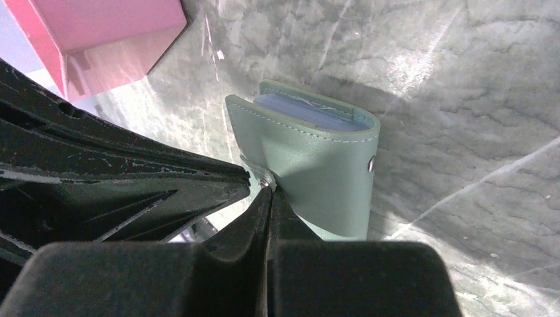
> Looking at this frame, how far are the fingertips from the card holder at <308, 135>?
Distance from the fingertips to the card holder at <308, 135>: 4.9 centimetres.
